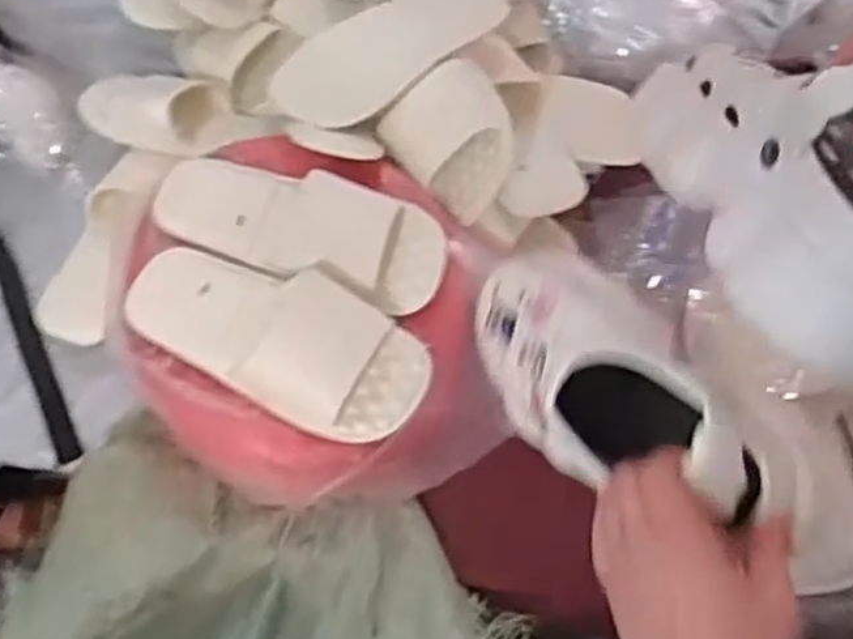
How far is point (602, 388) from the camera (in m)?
0.522
